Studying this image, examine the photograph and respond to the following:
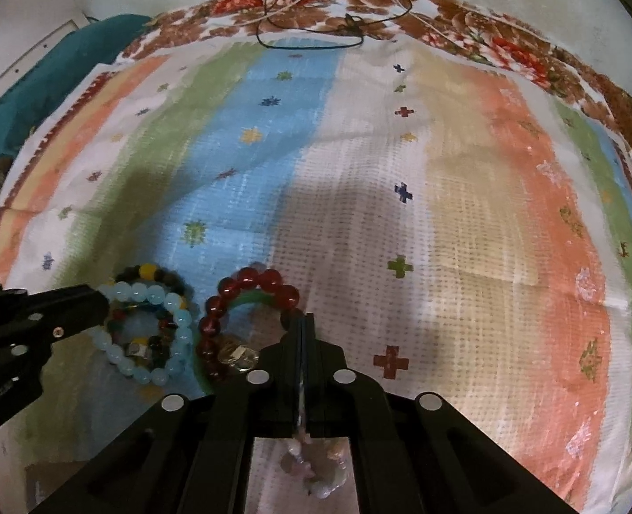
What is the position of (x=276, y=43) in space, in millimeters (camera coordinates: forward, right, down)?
(345, -60, -353)

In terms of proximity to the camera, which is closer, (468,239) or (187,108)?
(468,239)

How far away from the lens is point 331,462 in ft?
0.367

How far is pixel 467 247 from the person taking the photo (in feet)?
0.547

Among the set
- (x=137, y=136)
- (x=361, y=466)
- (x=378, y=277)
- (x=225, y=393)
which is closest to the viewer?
(x=361, y=466)

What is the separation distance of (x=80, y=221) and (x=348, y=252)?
0.857ft

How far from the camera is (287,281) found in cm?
16.3

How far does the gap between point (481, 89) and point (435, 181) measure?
244 millimetres

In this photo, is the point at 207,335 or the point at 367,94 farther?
the point at 367,94

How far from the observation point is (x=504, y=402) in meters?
0.120

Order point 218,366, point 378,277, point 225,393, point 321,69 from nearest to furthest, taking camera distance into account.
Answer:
point 225,393 → point 218,366 → point 378,277 → point 321,69

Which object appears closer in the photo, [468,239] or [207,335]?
[207,335]

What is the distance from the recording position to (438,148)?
210mm

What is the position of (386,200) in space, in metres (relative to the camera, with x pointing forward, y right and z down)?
(0.182, 0.049, -0.039)

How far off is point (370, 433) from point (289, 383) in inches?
1.18

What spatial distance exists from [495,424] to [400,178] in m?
0.182

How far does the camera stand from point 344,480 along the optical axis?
107 millimetres

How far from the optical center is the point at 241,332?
152 mm

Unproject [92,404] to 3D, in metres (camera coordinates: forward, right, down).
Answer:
(0.124, -0.161, 0.107)

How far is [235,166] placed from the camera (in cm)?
21.3

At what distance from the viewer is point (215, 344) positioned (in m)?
0.142

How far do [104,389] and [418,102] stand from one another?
38.4cm

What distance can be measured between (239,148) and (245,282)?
138mm
